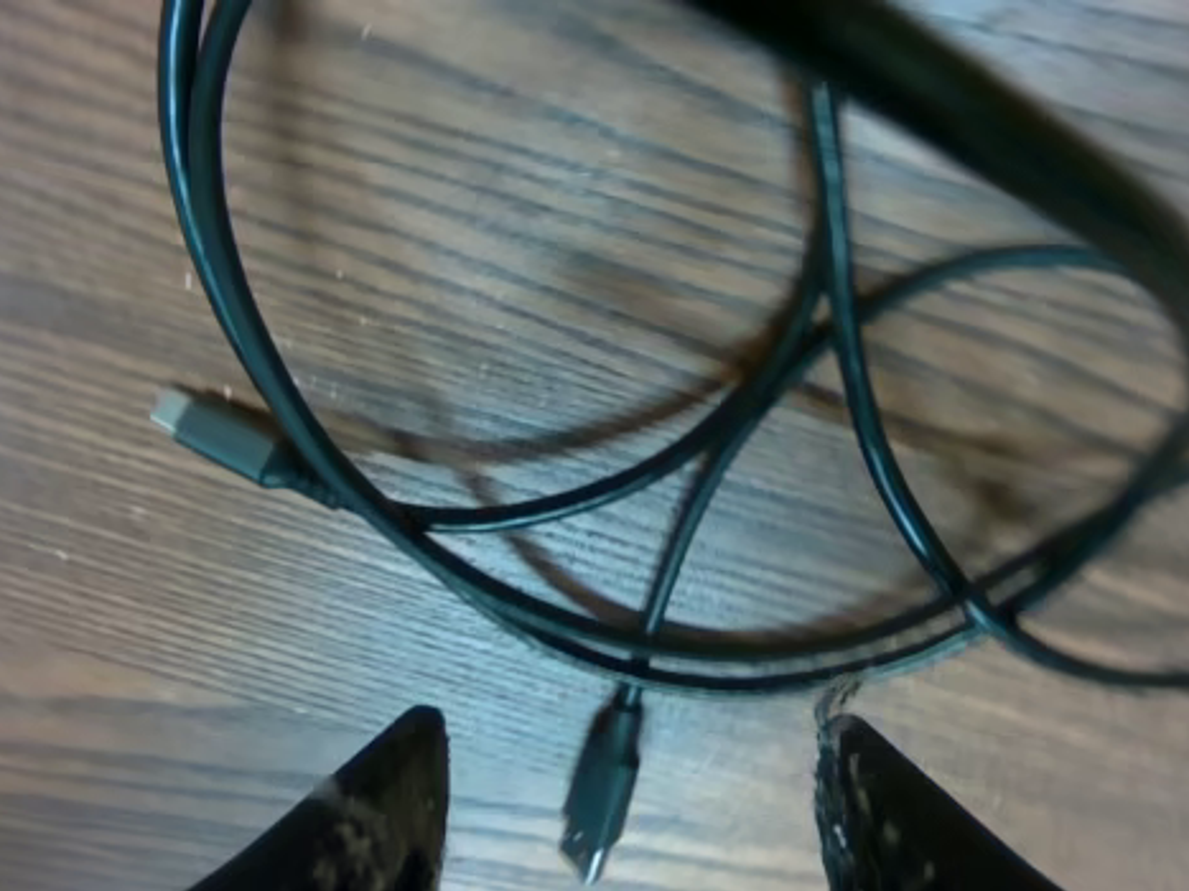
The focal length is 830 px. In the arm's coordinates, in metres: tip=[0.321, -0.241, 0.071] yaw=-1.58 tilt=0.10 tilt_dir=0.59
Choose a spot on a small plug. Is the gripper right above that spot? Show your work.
Small plug: at (607, 764)
Where the gripper would land: (659, 487)
Error right in the picture ≈ -0.010 m
Error up in the picture ≈ -0.067 m
Picture right, in the arm's axes = (cos(yaw), sin(yaw)) = (cos(-1.58), sin(-1.58)) = (-0.009, -1.000)
Picture up, in the arm's axes = (-sin(yaw), cos(yaw)) = (1.000, -0.009)
Move = error right × picture right + error up × picture up = -0.010 × (-0.009, -1.000) + (-0.067) × (1.000, -0.009) = (-0.067, 0.011) m
Goal = tip + move = (0.321, -0.241) + (-0.067, 0.011) = (0.254, -0.230) m
Length of the move = √((-0.067)² + 0.011²) = 0.068 m
Lined up (within 0.02 m)? 0.068 ≥ 0.02, so no
